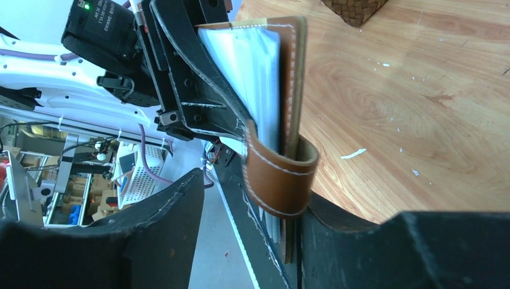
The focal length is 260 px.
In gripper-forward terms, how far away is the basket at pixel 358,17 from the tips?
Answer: 24.2 centimeters from the fingertips.
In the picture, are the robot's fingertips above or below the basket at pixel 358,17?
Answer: In the picture, the robot's fingertips are below the basket at pixel 358,17.
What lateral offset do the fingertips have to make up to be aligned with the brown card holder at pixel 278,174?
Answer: Something like 1.4 centimeters right.
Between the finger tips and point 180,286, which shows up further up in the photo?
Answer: The finger tips are further up in the photo.
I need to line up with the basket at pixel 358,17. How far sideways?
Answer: For the basket at pixel 358,17: 13.7 centimeters right.
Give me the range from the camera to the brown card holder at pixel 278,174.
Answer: Roughly 7.8 centimeters from the viewpoint.
